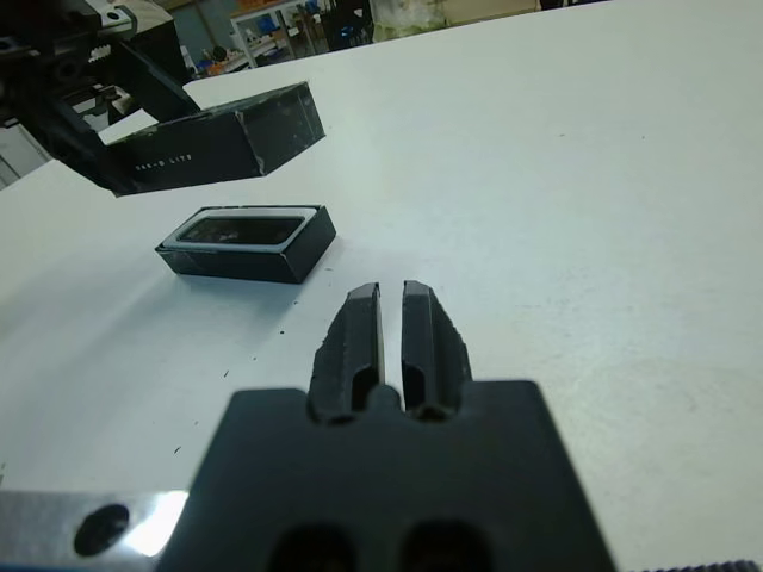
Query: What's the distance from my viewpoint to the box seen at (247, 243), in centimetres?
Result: Roughly 20.4 centimetres from the viewpoint.
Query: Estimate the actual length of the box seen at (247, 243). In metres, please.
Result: It measures roughly 0.110 metres.
